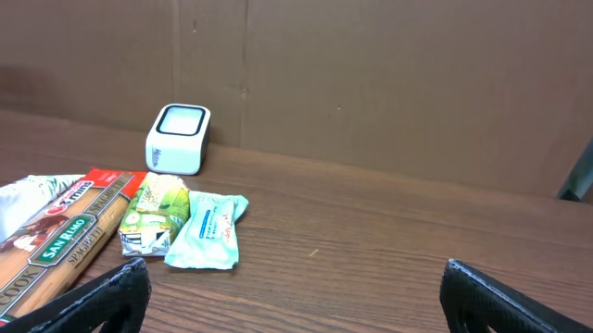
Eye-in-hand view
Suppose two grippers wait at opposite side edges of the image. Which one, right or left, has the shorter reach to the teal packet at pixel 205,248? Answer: left
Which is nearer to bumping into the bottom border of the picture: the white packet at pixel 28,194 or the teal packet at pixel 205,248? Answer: the teal packet
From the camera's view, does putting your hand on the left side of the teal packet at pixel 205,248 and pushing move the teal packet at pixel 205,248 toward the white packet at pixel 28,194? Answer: no
